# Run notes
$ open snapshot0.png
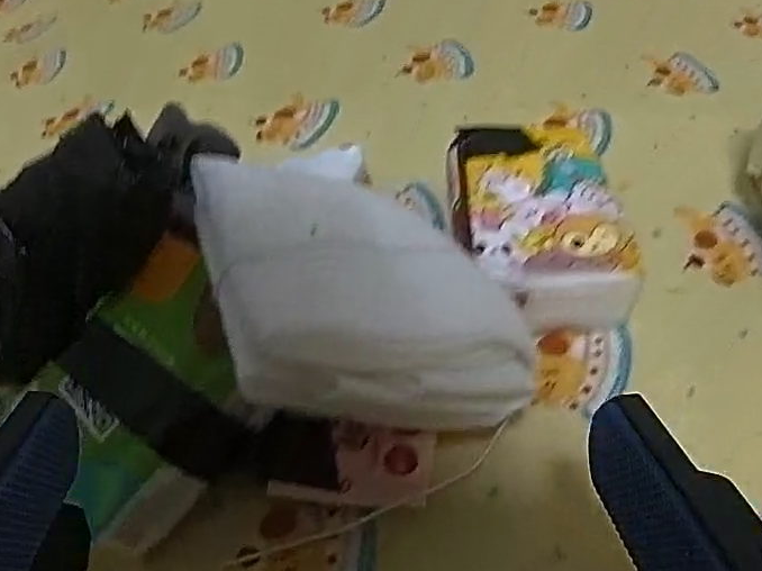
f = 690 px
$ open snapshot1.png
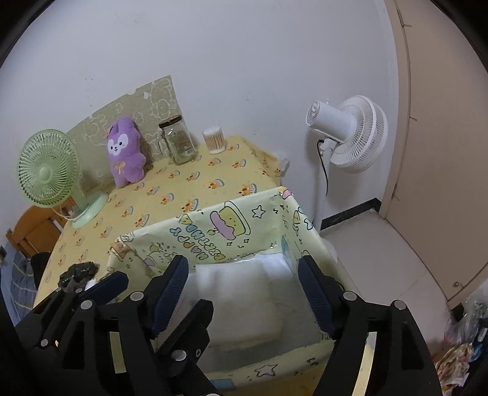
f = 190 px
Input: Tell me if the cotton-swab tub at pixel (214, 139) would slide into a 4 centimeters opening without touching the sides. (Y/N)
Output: N
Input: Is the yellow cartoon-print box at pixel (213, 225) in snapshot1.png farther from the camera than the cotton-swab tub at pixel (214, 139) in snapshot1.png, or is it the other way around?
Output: the cotton-swab tub
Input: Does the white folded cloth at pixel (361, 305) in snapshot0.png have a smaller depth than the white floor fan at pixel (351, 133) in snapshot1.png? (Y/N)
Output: Y
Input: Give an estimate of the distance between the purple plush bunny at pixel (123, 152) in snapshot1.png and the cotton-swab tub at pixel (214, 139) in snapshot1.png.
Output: 28.6 centimeters
